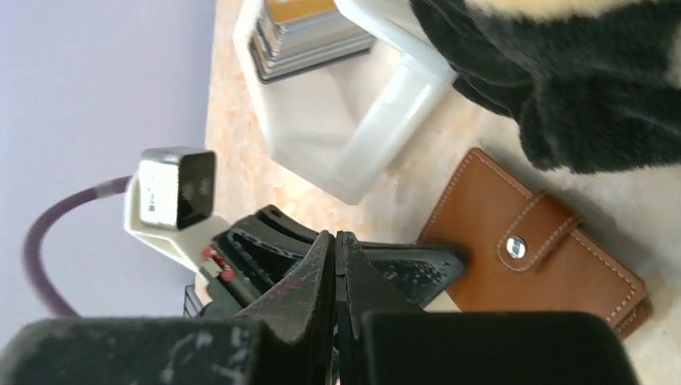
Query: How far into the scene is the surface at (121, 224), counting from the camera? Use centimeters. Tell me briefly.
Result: About 71.8 cm.
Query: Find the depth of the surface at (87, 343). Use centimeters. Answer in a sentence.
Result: It's 3.3 cm away.
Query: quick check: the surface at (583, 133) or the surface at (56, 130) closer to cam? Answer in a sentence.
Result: The surface at (583, 133) is closest.
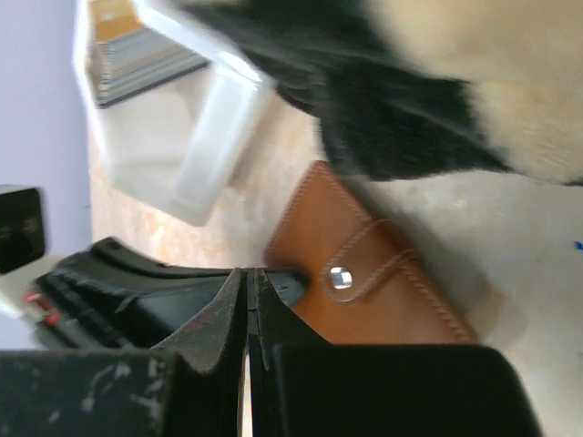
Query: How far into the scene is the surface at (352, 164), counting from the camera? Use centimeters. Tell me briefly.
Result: About 11.8 cm.
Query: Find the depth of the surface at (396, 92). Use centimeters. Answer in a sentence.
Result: It's 9.2 cm away.
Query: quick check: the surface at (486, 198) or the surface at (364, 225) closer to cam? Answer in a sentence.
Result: The surface at (486, 198) is closest.
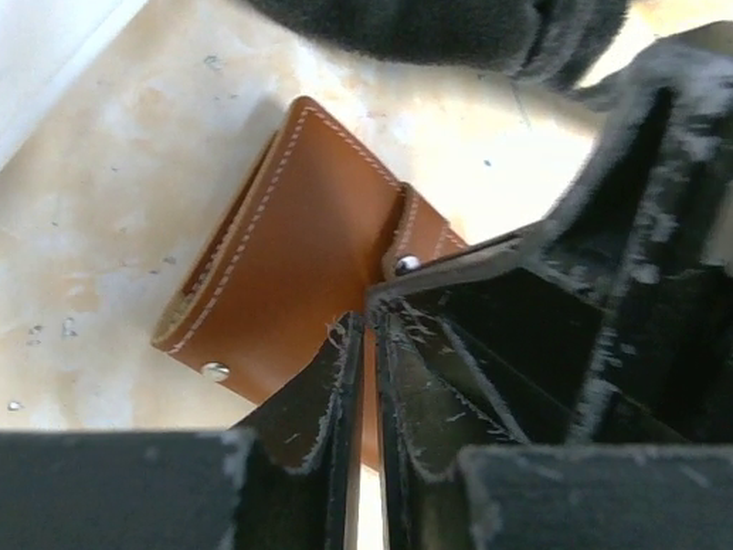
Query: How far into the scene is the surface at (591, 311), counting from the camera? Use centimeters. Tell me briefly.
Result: About 10.7 cm.
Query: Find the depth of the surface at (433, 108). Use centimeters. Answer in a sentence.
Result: It's 22.5 cm away.
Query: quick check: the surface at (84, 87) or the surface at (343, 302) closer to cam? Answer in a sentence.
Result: The surface at (84, 87) is closest.
